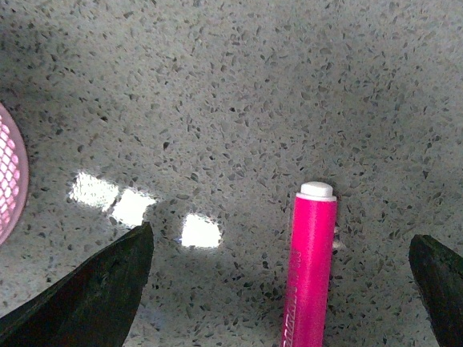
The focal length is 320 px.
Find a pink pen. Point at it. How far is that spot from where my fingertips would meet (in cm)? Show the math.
Where the fingertips would meet: at (281, 240), depth ≈ 10.0 cm
Pink pen: at (314, 219), depth ≈ 10.7 cm
Ahead = object depth − fingertip depth = 10.7 − 10.0 = 0.7 cm
Right of the fingertips ≈ 1.2 cm
Down from the fingertips ≈ -0.6 cm
Total distance = √(ahead² + right² + down²) = √(0.7² + 1.2² + (-0.6)²) = 1.5 cm
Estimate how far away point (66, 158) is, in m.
0.111
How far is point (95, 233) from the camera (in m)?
0.112
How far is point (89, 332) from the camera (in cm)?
6.9
